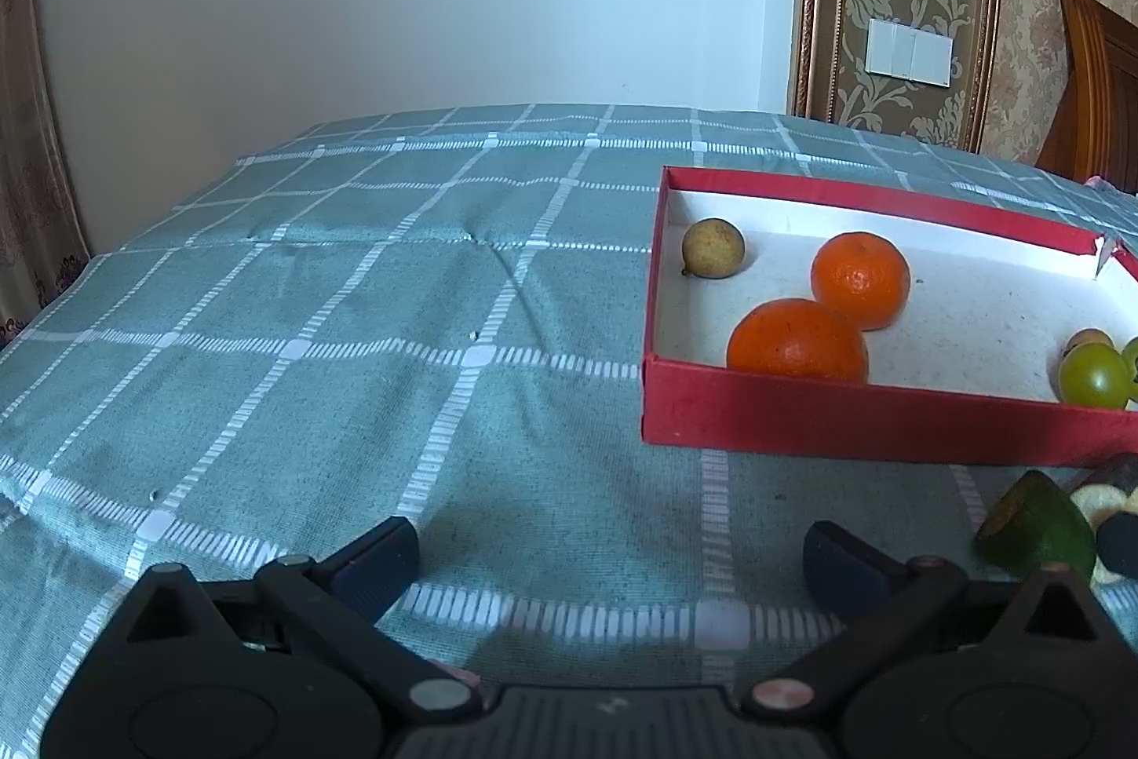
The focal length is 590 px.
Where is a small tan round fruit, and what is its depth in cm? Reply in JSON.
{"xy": [713, 247], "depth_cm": 25.9}
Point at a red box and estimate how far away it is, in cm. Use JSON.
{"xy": [699, 403], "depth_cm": 17.1}
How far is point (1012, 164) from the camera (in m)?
0.551
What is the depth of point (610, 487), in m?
0.173
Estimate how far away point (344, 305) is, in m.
0.258
